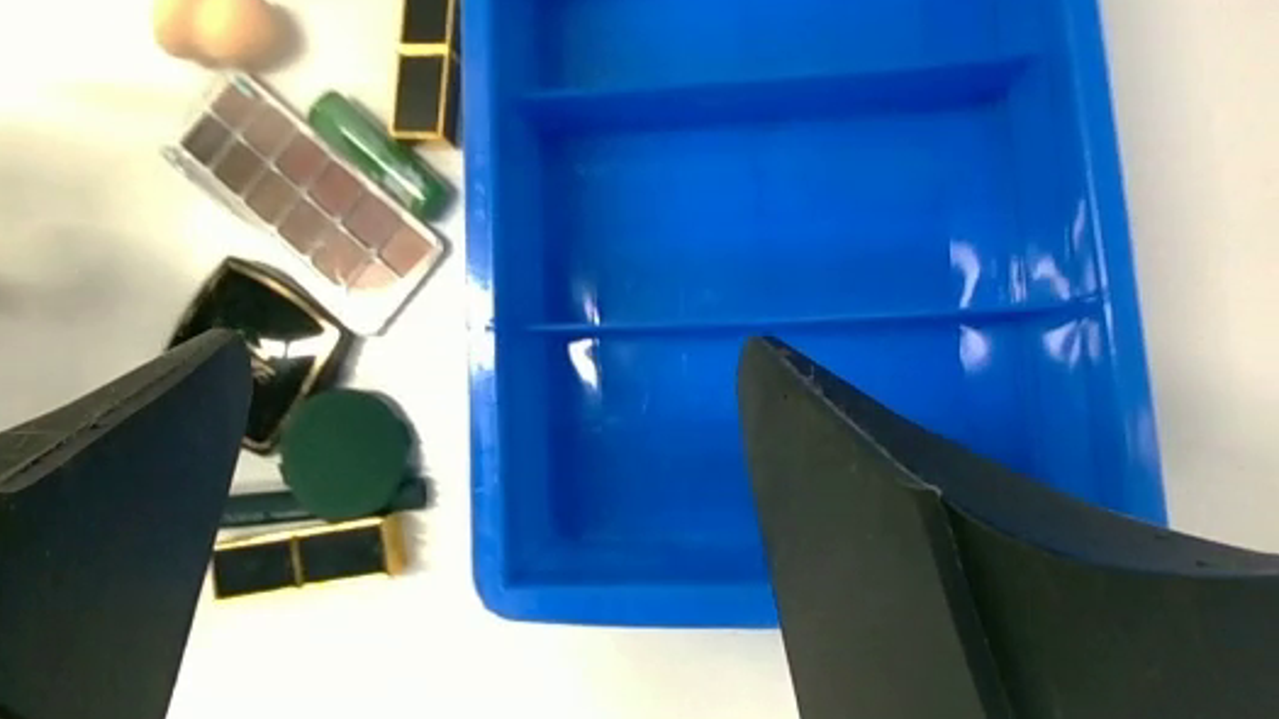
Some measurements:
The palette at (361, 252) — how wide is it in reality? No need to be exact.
~4cm

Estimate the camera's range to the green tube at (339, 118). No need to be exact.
~40cm

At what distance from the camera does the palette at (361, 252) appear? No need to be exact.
~40cm

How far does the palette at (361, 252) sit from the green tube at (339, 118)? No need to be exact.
~6cm

